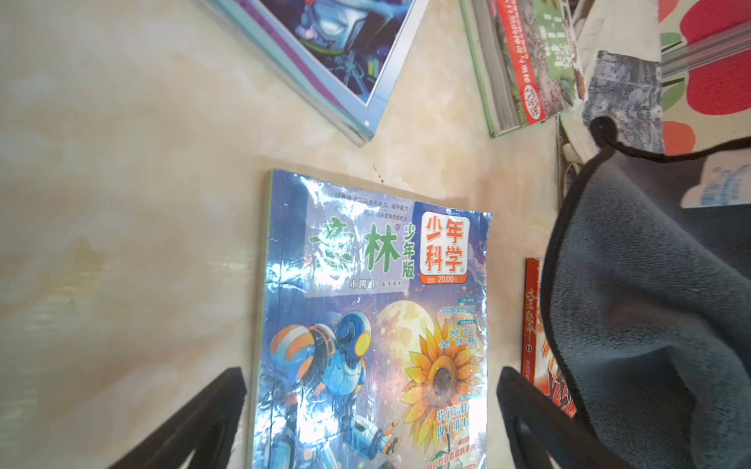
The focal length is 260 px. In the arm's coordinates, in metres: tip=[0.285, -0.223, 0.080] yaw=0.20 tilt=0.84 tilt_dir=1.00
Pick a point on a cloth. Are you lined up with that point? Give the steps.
Cloth: pixel (650, 304)
Spot straight below the gripper: (305, 339)
Gap right in the image ≈ 0.172 m
Gap up in the image ≈ 0.013 m
Image right, in the arm's axes = (cos(yaw), sin(yaw)) = (cos(0.20), sin(0.20)) = (0.980, 0.199)
Image up, in the arm's axes = (-sin(yaw), cos(yaw)) = (-0.199, 0.980)
Move = gap right × image right + gap up × image up = 0.172 × (0.980, 0.199) + 0.013 × (-0.199, 0.980) = (0.166, 0.047) m
New position = tip + move = (0.285, -0.223) + (0.166, 0.047) = (0.451, -0.176) m
Length of the move = √(0.166² + 0.047²) = 0.173 m
Lined up (within 0.02 m)? 0.173 ≥ 0.02, so no
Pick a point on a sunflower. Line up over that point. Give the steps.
Sunflower: pixel (443, 380)
Spot straight below the gripper: (305, 339)
Gap right in the image ≈ 0.111 m
Gap up in the image ≈ -0.047 m
Image right, in the arm's axes = (cos(yaw), sin(yaw)) = (cos(0.20), sin(0.20)) = (0.980, 0.199)
Image up, in the arm's axes = (-sin(yaw), cos(yaw)) = (-0.199, 0.980)
Move = gap right × image right + gap up × image up = 0.111 × (0.980, 0.199) + (-0.047) × (-0.199, 0.980) = (0.118, -0.024) m
New position = tip + move = (0.285, -0.223) + (0.118, -0.024) = (0.403, -0.247) m
Length of the move = √(0.118² + (-0.024)²) = 0.120 m
Lined up to begin with (within 0.02 m)? 0.120 ≥ 0.02, so no
